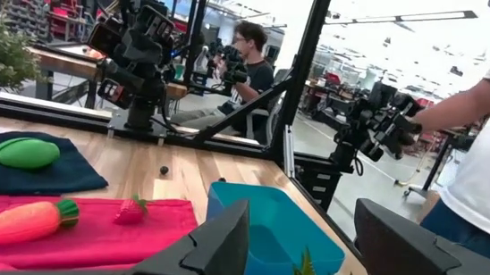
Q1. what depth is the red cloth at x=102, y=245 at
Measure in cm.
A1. ~33.2 cm

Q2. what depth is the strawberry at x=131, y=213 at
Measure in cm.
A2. ~38.7 cm

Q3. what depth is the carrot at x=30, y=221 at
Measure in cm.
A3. ~30.3 cm

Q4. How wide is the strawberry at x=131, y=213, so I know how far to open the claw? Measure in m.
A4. ~0.033 m

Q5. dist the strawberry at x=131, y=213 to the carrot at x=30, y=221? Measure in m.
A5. ~0.106 m

